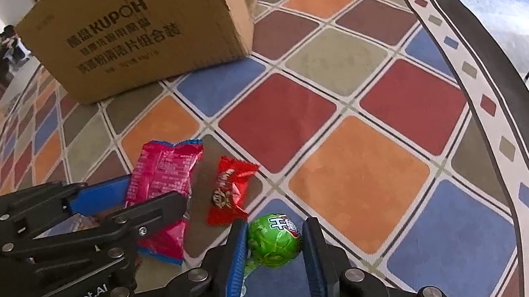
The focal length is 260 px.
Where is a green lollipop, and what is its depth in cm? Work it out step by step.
Pixel: (275, 240)
Edge pixels: (257, 217), (276, 268)
Apparent size = sqrt((276 - 257)**2 + (268 - 217)**2) = 54 px
Real size ~ 2.3 cm
Depth = focal length * real size / apparent size = 260 * 2.3 / 54 = 11.1 cm
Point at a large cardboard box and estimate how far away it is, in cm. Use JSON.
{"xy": [152, 18], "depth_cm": 17.6}
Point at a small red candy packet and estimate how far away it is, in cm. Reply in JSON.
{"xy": [230, 191], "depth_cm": 14.9}
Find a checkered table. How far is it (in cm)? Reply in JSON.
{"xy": [356, 176], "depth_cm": 15.1}
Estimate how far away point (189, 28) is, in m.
0.189
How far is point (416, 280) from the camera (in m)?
0.112
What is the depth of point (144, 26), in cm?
18.0
